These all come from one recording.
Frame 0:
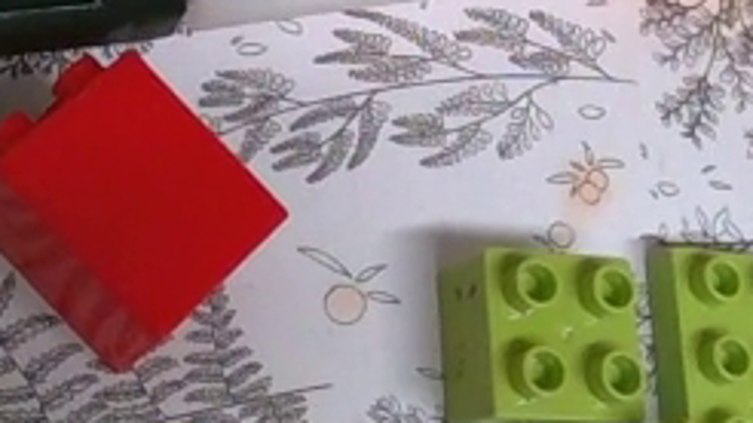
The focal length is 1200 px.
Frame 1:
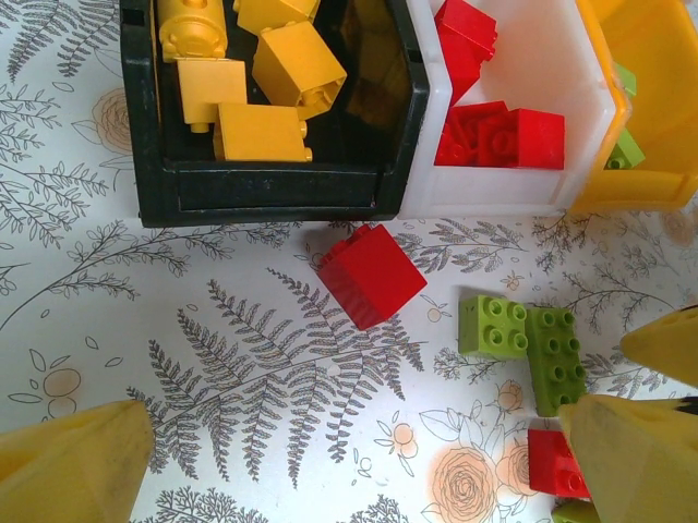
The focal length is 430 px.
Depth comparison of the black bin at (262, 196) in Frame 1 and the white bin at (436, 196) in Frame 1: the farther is the white bin.
